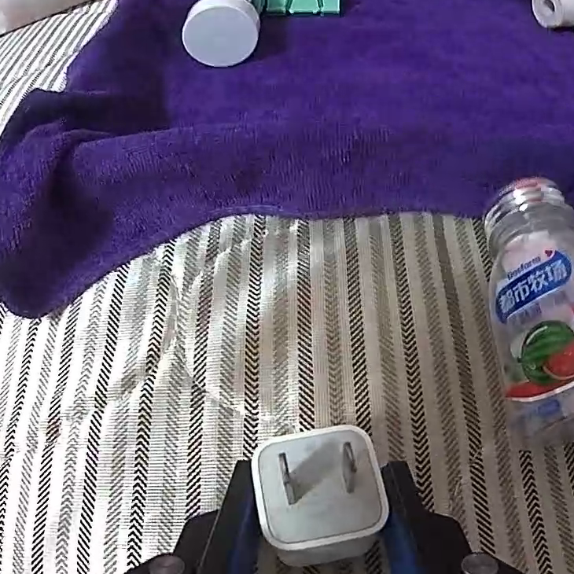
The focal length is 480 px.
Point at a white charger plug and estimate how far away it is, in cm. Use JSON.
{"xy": [320, 504], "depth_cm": 9.6}
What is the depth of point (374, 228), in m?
0.162
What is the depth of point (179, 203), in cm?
15.2
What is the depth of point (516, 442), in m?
0.131
